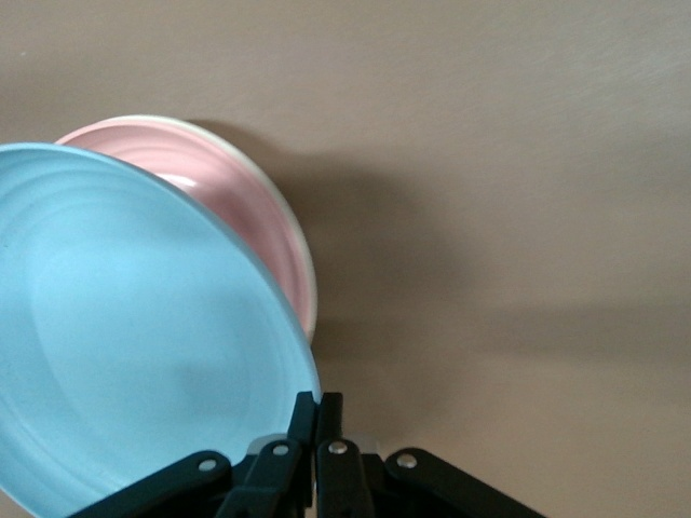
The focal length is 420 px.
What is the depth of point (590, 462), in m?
0.253
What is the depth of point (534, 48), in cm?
19.9
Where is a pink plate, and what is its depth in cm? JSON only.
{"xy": [232, 194], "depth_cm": 23.2}
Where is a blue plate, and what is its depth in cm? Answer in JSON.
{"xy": [141, 336], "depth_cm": 18.3}
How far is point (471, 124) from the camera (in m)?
0.215
